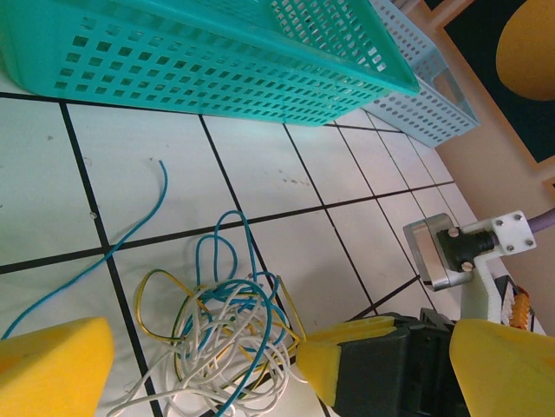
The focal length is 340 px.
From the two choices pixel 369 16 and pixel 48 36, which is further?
pixel 369 16

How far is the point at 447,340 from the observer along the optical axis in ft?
0.581

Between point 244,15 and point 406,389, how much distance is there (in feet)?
1.316

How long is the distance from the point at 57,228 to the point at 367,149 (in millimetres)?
364

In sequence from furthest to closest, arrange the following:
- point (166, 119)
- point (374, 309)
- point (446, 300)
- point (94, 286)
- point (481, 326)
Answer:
point (446, 300) → point (374, 309) → point (166, 119) → point (94, 286) → point (481, 326)

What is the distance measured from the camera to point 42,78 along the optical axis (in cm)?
18.1

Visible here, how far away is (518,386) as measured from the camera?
2.76 inches

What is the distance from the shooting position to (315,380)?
0.198 m

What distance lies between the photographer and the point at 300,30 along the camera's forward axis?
1.320 ft

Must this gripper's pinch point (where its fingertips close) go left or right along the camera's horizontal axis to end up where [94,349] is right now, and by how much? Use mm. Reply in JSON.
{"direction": "left", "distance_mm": 47}

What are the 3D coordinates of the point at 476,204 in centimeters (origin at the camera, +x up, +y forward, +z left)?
(1.1, 64.2, -37.8)

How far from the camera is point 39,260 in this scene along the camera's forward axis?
16.3 centimetres

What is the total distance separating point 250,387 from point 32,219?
147 millimetres

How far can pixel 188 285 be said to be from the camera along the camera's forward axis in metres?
0.205

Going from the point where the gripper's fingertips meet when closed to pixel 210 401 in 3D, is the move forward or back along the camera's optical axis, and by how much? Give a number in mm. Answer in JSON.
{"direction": "forward", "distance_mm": 87}

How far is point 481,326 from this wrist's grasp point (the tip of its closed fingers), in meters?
0.051

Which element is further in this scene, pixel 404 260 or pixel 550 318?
pixel 550 318

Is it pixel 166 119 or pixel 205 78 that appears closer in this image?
pixel 205 78

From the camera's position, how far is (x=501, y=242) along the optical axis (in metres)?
0.176

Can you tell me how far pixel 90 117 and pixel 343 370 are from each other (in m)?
0.214

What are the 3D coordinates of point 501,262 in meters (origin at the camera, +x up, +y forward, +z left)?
(-0.087, 0.566, -0.376)

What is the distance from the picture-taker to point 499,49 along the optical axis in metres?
0.599

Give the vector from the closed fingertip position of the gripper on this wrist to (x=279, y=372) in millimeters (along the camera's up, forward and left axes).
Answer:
(-59, 104, -1)

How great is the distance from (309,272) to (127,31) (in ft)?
0.657

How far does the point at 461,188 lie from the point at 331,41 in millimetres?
428

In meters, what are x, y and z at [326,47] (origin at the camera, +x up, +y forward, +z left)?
(0.185, 0.388, -0.058)

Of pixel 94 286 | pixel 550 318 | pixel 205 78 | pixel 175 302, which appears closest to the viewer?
pixel 94 286
